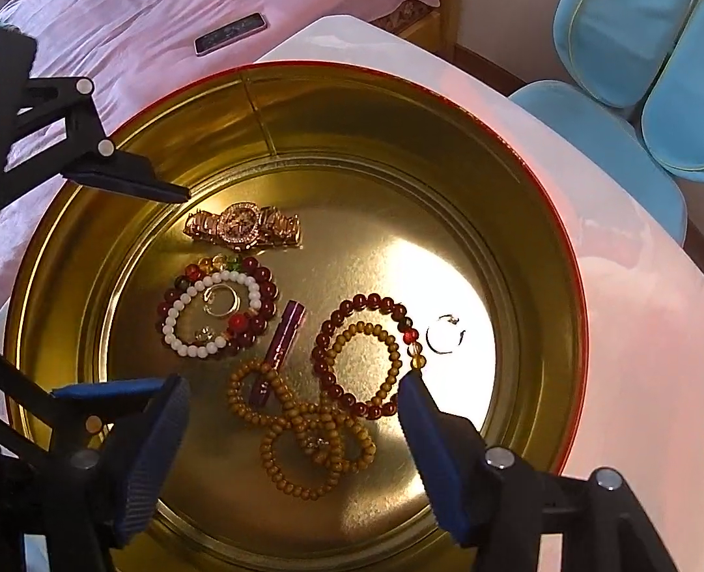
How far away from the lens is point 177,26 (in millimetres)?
667

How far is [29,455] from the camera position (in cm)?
9.3

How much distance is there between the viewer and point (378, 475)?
19.0cm

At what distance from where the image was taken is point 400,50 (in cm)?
28.7

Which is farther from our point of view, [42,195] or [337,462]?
[42,195]

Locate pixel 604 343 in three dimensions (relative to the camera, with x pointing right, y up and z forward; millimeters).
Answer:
(157, -35, 208)

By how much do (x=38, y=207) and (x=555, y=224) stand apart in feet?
2.45

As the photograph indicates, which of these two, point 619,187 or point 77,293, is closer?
point 77,293

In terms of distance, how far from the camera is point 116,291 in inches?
8.87

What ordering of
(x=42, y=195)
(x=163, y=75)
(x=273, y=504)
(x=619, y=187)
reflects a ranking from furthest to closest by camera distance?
(x=163, y=75)
(x=42, y=195)
(x=619, y=187)
(x=273, y=504)

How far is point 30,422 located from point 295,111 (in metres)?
0.22

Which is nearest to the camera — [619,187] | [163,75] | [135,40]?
[619,187]

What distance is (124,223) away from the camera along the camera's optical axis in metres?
0.22

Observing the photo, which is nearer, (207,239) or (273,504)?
(273,504)

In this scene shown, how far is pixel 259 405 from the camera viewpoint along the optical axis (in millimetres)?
203

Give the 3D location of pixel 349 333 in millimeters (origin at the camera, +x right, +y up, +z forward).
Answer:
(-1, -26, 213)

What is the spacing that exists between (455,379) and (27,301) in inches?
9.13

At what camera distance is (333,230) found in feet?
0.77

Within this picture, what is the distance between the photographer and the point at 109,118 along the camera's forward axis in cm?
58.3

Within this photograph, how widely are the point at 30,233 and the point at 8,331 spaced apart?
52.8cm

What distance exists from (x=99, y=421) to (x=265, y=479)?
3.90 inches

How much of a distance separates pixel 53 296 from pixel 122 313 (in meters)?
0.05

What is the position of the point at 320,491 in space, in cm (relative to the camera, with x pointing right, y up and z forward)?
(-1.4, -10.7, 18.7)
